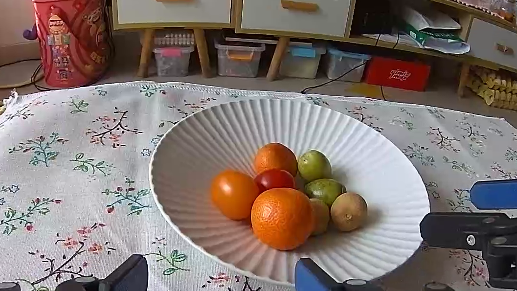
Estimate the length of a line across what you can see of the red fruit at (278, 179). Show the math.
Real span ≈ 2.9 cm
Edge pixels: (255, 181), (294, 178)
Span in the image = √((294 − 255)² + (181 − 178)²) = 39 px
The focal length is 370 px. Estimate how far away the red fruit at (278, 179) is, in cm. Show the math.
Distance from the camera = focal length × real span ÷ span in the image = 370 × 2.9 ÷ 39 = 27.5 cm
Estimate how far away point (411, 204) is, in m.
0.246
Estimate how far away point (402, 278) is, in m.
0.232
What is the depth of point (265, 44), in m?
1.169
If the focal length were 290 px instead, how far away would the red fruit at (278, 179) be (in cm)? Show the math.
Distance from the camera = focal length × real span ÷ span in the image = 290 × 2.9 ÷ 39 = 21.6 cm
